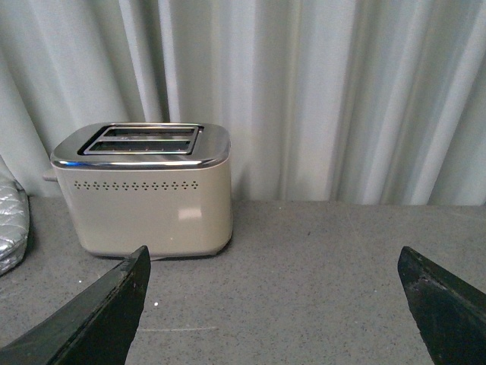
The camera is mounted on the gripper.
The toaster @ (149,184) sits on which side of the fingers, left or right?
Left.
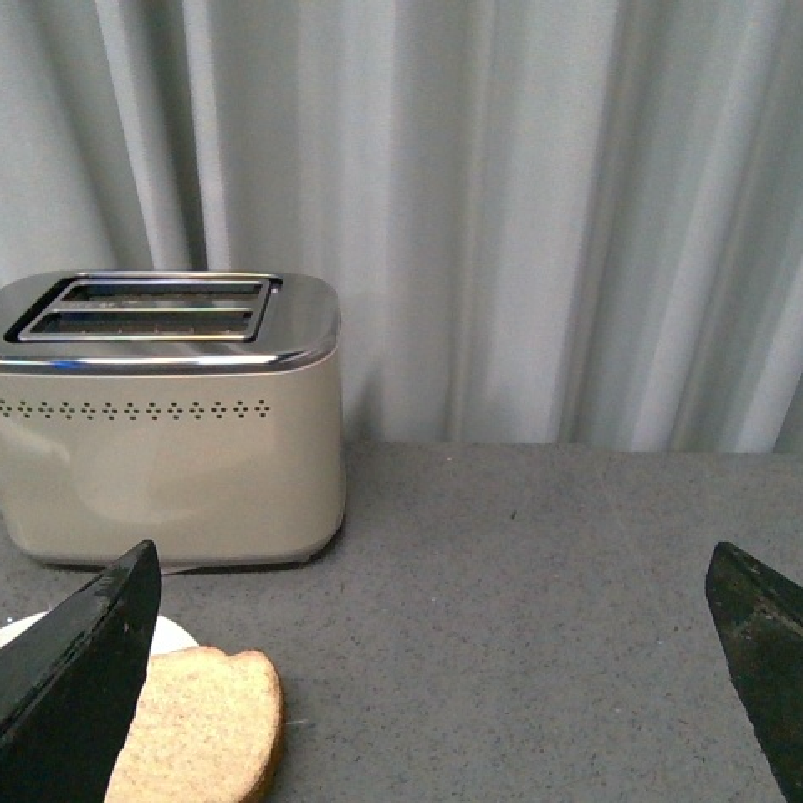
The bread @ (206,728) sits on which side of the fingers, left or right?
Left.
